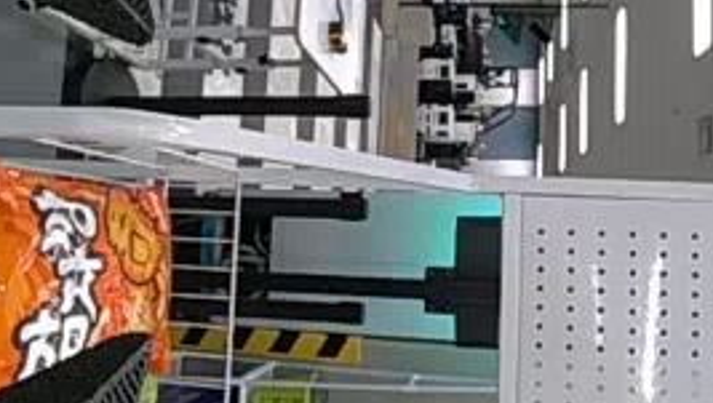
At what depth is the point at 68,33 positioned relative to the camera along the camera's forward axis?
1805mm

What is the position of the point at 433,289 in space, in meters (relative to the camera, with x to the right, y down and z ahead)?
(0.188, 0.212, 1.391)

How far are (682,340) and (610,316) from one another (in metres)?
0.062

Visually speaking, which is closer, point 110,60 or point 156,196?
point 156,196

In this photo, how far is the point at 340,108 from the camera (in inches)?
68.41

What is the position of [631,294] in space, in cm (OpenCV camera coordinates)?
(23.6, 8.0, 48.6)

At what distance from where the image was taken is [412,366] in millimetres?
2206

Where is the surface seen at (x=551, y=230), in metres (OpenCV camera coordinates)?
(0.171, 0.026, 0.500)

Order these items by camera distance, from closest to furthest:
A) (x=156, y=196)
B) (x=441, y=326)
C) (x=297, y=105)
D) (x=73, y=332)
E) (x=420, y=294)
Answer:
(x=73, y=332)
(x=156, y=196)
(x=420, y=294)
(x=297, y=105)
(x=441, y=326)

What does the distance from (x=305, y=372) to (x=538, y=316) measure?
175.7 cm

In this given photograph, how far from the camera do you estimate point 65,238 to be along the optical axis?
388 millimetres

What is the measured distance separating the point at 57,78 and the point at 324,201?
2.908ft

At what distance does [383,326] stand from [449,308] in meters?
0.865

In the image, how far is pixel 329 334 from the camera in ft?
7.446

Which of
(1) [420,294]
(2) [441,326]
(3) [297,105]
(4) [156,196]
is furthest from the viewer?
(2) [441,326]

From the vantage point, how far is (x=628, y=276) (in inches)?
19.16

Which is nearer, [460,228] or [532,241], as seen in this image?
[532,241]

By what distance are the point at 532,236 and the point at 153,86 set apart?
194.8 cm

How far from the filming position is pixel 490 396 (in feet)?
6.813

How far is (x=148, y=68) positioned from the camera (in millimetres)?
2005

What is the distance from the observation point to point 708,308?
474 mm

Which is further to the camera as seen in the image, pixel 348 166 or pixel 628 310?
pixel 628 310
